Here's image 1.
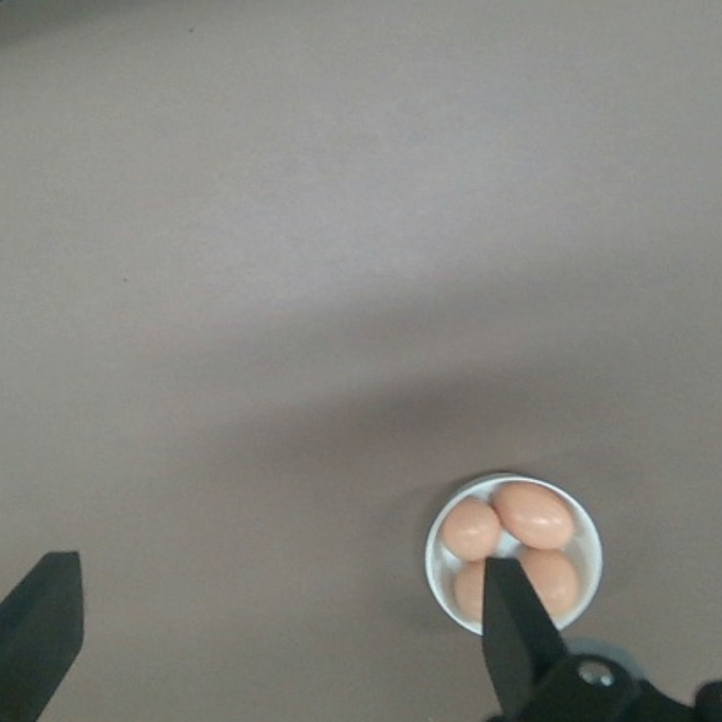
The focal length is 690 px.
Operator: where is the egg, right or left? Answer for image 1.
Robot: Right
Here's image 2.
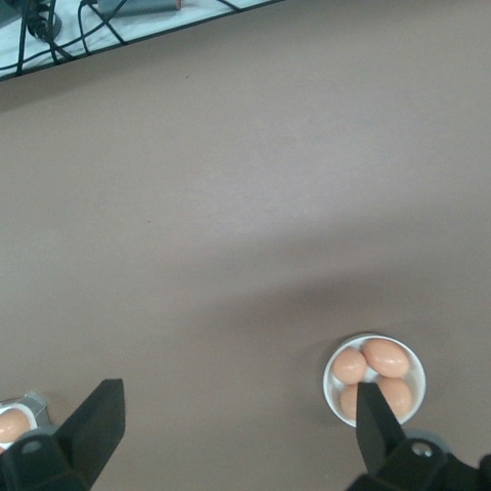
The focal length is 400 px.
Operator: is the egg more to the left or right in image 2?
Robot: Right
